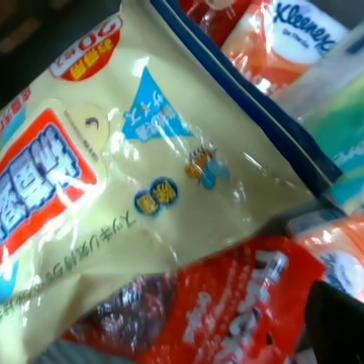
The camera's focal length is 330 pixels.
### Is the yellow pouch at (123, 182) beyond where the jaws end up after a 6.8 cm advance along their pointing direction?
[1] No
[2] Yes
1

